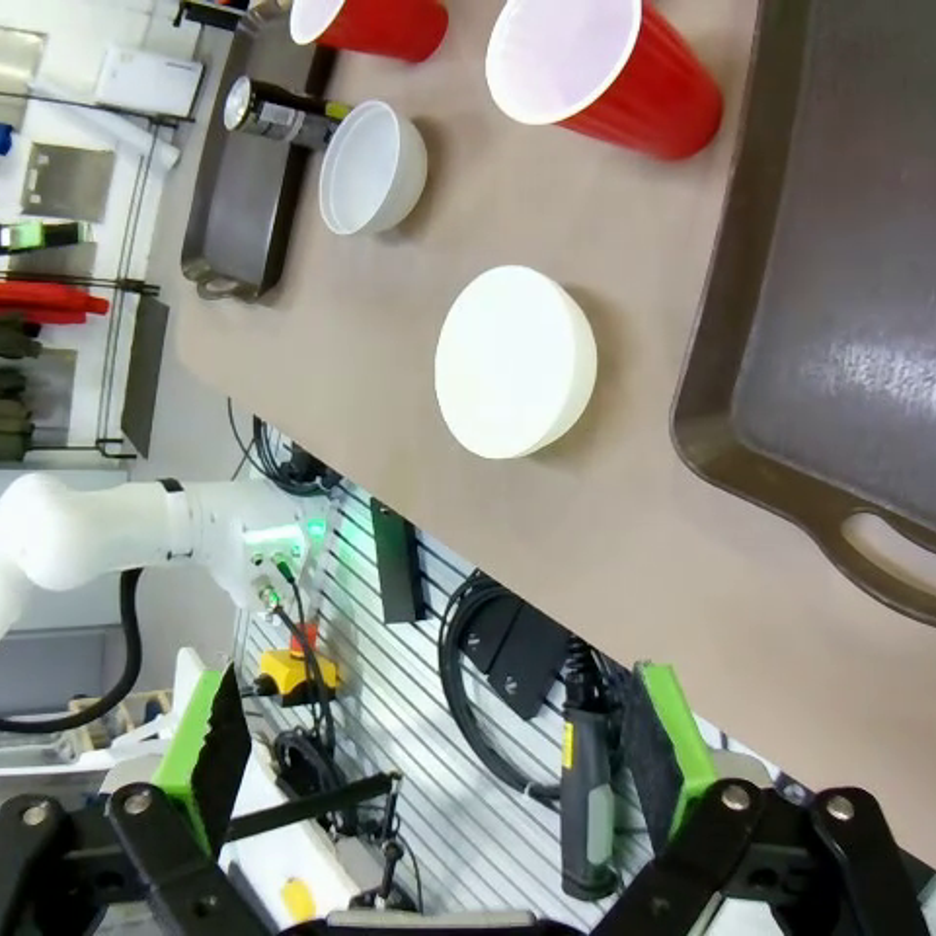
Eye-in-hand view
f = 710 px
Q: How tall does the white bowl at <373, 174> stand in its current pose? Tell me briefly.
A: I'd say 2.0 inches.
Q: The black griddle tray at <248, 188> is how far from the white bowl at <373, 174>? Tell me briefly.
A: They're about 12.1 inches apart.
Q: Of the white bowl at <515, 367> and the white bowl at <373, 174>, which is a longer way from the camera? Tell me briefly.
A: It would be the white bowl at <373, 174>.
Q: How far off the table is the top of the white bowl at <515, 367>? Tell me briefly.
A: Its top is 2.0 inches up.
